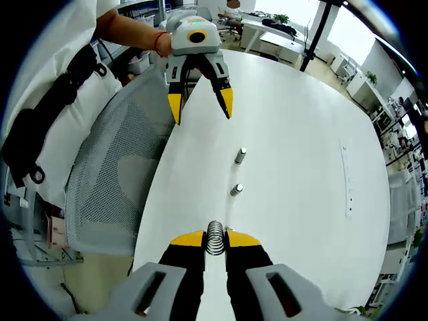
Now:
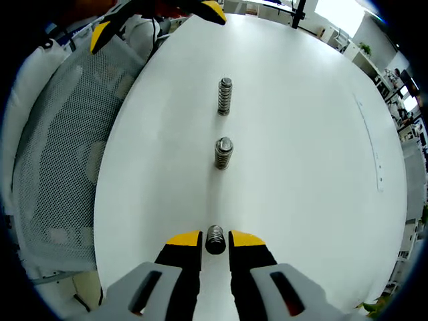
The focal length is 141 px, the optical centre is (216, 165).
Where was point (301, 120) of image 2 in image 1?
[285, 168]
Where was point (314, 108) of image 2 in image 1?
[298, 158]
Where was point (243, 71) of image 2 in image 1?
[253, 129]
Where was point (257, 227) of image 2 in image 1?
[249, 229]
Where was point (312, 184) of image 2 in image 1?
[285, 209]
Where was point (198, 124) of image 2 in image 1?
[222, 168]
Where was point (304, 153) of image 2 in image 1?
[283, 190]
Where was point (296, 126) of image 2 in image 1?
[281, 172]
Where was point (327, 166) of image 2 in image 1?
[298, 199]
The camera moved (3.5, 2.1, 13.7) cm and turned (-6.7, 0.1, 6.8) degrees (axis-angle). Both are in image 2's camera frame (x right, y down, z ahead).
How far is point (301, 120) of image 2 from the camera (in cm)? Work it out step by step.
In image 1: (285, 168)
Lens distortion: too large to triangulate
Depth ≈ 18.9 cm
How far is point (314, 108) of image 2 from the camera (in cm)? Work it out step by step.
In image 1: (298, 158)
Lens distortion: too large to triangulate
Depth ≈ 19.8 cm
